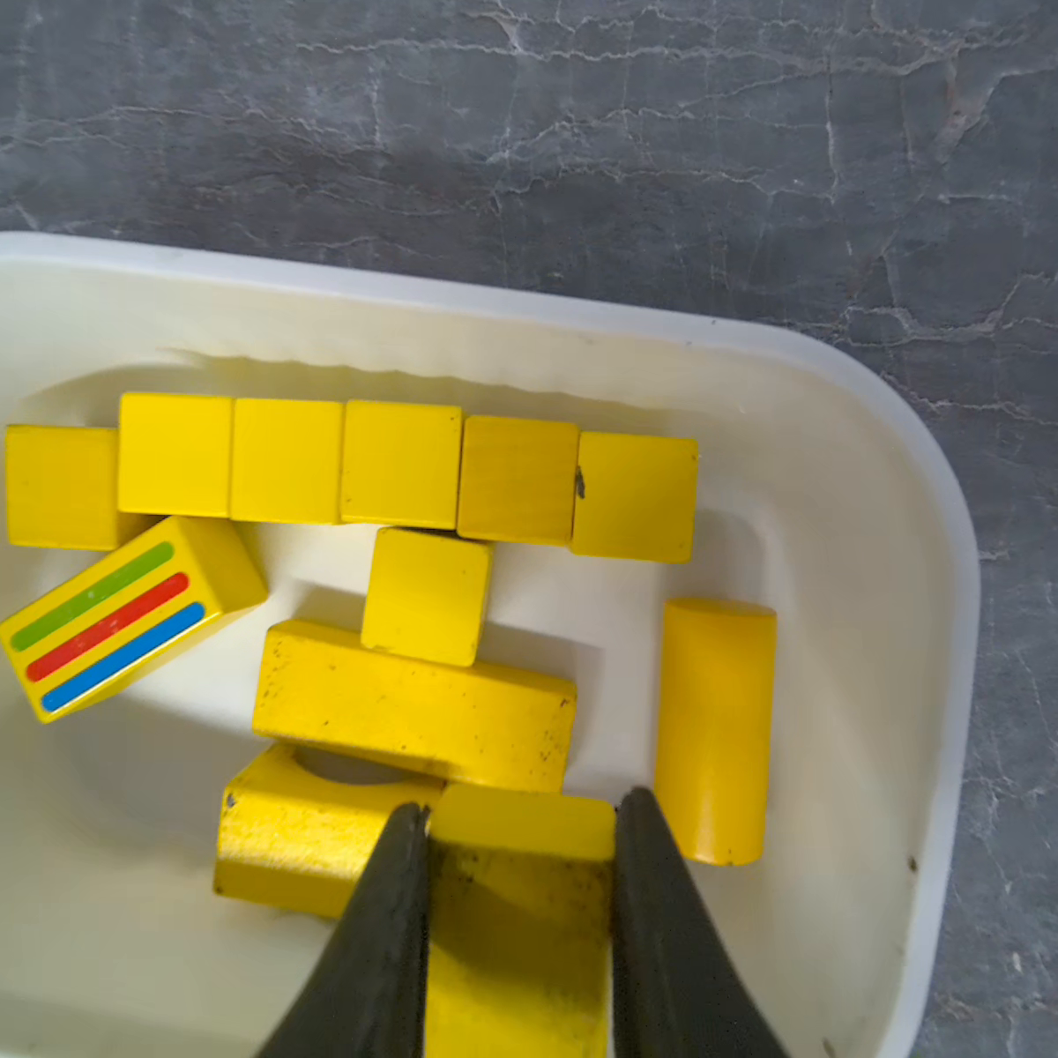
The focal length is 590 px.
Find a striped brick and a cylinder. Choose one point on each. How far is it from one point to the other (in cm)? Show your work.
Striped brick: at (115, 622), depth ~ 15.7 cm
Cylinder: at (714, 733), depth ~ 15.6 cm
Offset across the image ~ 16.1 cm
Depth offset = 15.7 - 15.6 = 0.1 cm
Straight-line distance = sqrt(offset across the image**2 + depth offset**2) = sqrt(16.1**2 + 0.1**2) = 16.1 cm
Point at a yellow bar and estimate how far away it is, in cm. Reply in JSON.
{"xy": [518, 915], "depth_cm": 7.8}
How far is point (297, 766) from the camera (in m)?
0.172
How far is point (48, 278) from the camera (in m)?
0.129
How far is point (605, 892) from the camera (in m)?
0.077
